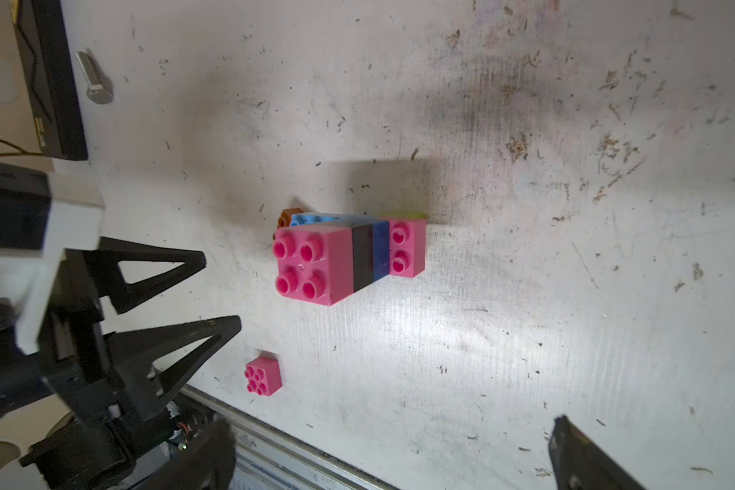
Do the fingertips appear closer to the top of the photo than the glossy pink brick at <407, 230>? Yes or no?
No.

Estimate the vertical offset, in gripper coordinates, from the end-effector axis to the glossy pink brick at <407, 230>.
2.5 centimeters up.

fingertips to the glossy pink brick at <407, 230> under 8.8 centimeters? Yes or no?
No.

